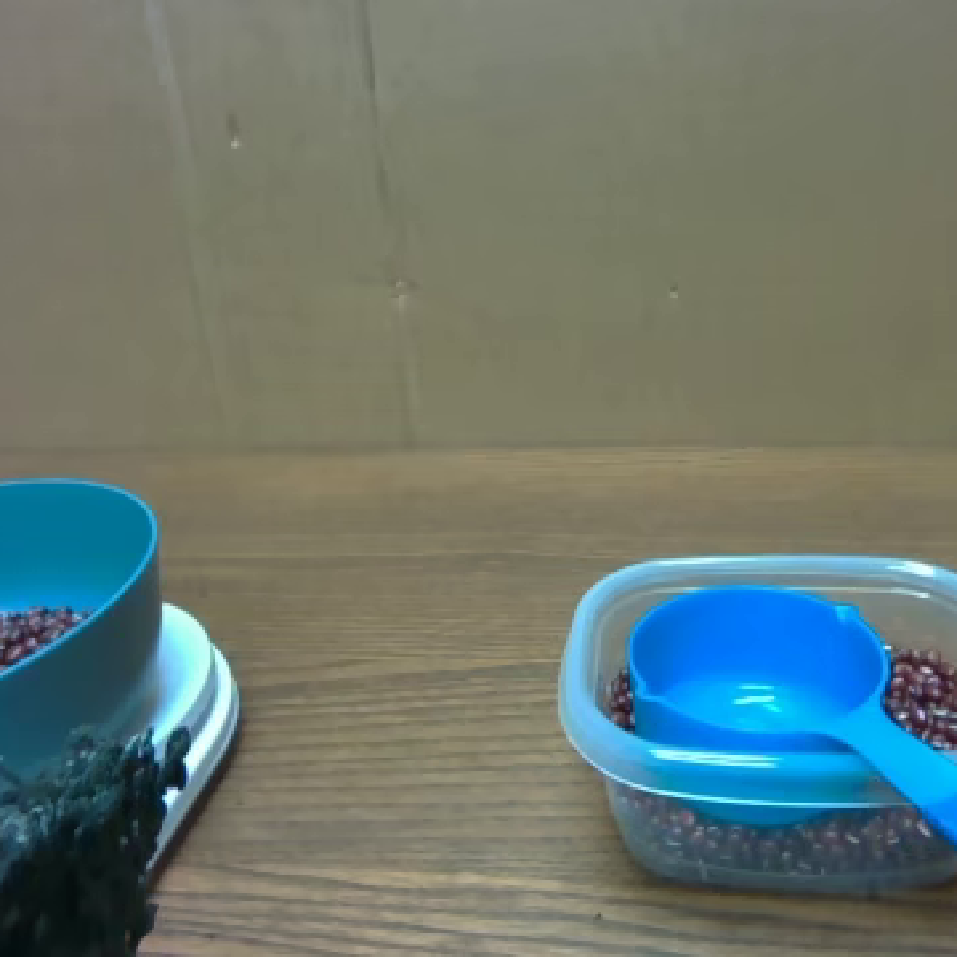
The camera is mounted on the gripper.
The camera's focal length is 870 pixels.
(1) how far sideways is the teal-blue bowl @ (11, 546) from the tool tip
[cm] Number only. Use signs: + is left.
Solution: +25.1
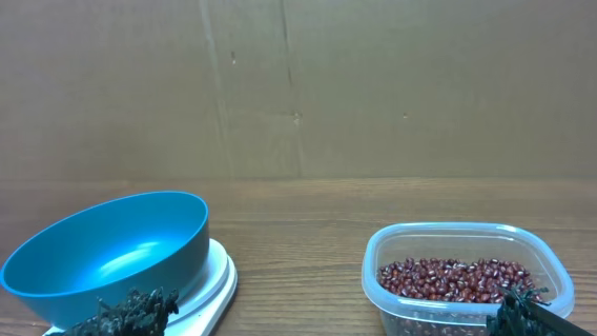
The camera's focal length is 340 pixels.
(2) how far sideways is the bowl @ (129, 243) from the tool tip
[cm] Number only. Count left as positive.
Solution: +23.3
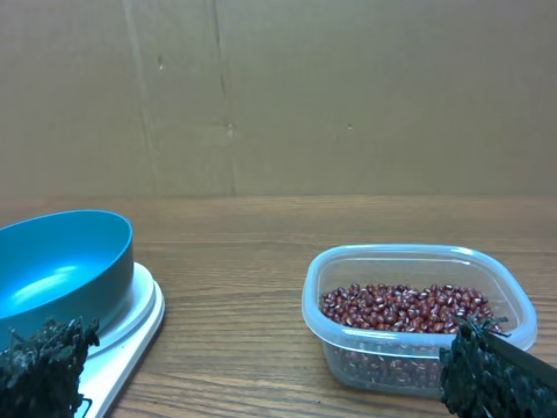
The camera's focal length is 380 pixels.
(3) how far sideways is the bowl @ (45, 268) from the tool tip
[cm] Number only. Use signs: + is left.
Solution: +23.2
